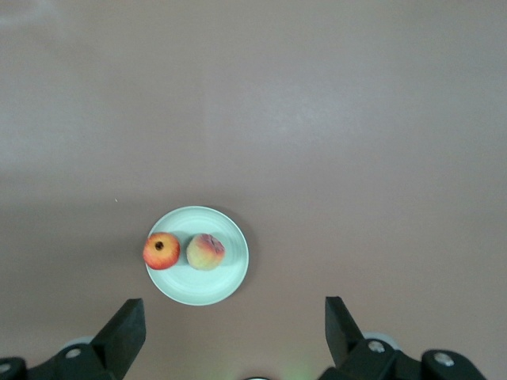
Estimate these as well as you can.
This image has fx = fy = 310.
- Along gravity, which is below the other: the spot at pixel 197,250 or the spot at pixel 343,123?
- The spot at pixel 343,123.
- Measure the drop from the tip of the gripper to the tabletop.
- 50.8 centimetres.
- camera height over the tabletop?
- 66.2 centimetres.
